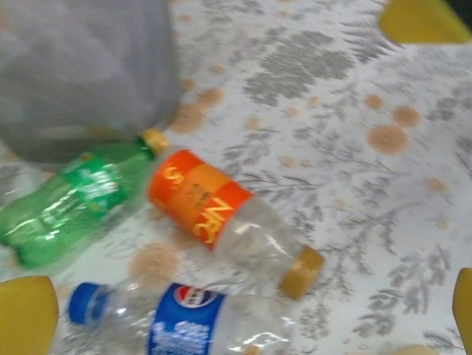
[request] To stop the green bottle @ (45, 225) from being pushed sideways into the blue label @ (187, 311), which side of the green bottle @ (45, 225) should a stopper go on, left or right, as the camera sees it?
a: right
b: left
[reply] a
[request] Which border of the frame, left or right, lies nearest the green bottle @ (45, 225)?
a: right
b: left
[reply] b
